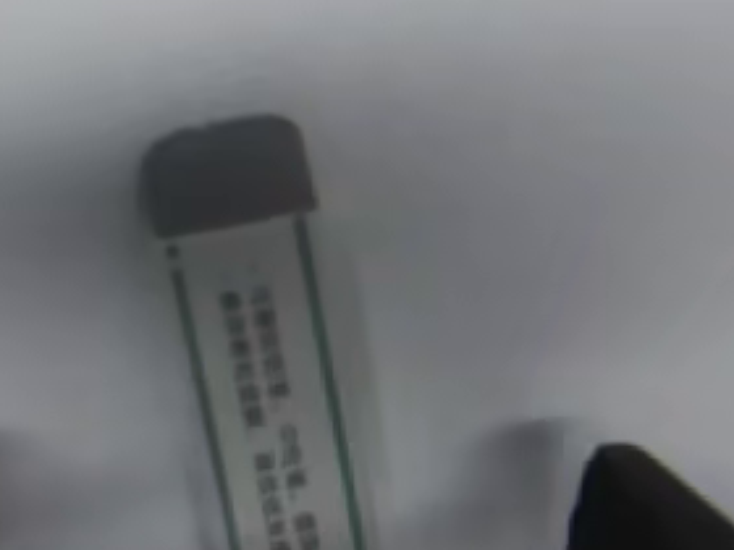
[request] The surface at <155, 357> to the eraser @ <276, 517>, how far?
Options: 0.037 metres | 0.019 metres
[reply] 0.019 metres
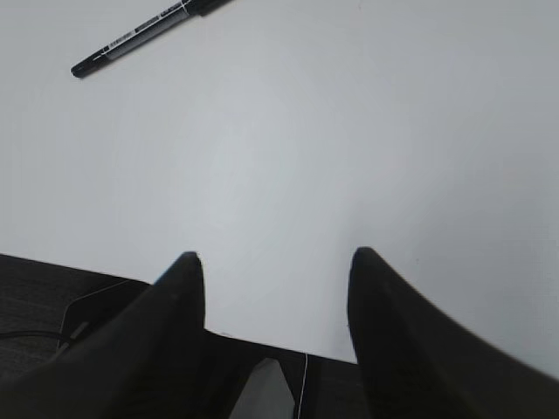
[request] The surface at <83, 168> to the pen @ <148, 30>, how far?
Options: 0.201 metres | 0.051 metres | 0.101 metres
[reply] 0.101 metres
